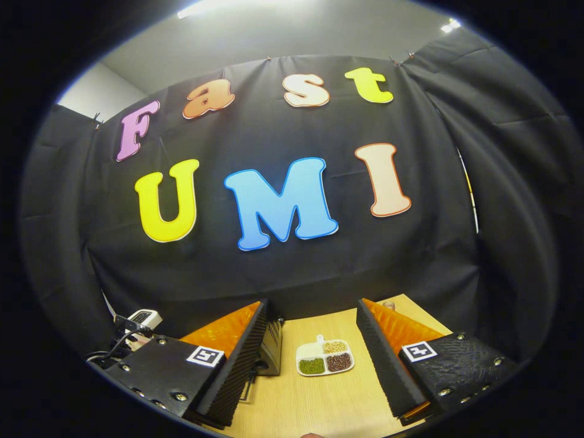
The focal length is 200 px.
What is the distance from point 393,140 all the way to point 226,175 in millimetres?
709

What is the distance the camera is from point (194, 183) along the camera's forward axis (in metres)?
0.663

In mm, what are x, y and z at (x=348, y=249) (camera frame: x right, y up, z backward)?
(207, -127, -685)

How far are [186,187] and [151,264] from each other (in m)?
0.392

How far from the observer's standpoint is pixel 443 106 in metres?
0.645

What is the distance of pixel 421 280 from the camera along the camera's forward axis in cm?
67.7

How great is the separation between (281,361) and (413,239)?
706 millimetres

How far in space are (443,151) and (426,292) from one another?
76.9 cm

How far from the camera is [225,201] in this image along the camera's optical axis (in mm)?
673

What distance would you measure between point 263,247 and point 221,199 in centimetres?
25.0

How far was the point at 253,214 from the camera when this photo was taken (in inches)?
26.53

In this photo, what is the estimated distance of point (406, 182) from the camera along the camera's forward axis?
27.31 inches

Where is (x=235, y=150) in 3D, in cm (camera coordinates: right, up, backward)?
(-21.6, 29.3, -67.9)

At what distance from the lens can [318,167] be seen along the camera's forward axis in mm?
685

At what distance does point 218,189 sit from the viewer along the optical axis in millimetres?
671

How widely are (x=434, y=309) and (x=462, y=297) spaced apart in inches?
7.78

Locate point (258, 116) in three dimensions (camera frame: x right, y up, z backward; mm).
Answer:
(-145, 474, -689)

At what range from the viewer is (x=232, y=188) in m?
0.673
